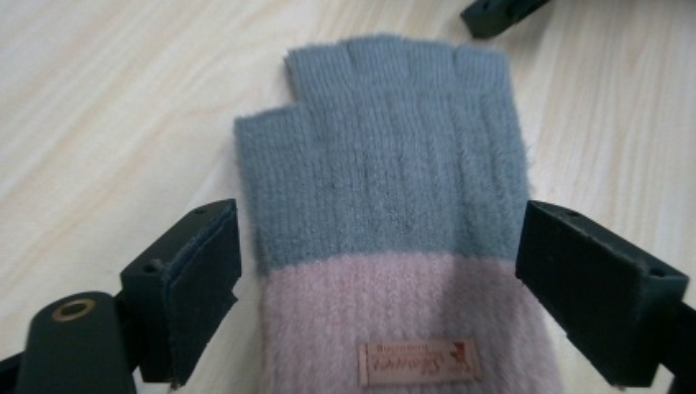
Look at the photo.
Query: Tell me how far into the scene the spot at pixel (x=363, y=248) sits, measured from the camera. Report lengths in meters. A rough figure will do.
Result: 0.13 m
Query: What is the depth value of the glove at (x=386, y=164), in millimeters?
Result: 143 mm
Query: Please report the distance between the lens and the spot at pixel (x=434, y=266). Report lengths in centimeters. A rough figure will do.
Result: 13 cm
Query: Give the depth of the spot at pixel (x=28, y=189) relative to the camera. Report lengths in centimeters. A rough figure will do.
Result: 13 cm
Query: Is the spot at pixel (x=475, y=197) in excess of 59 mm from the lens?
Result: Yes
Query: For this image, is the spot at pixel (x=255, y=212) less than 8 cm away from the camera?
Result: No
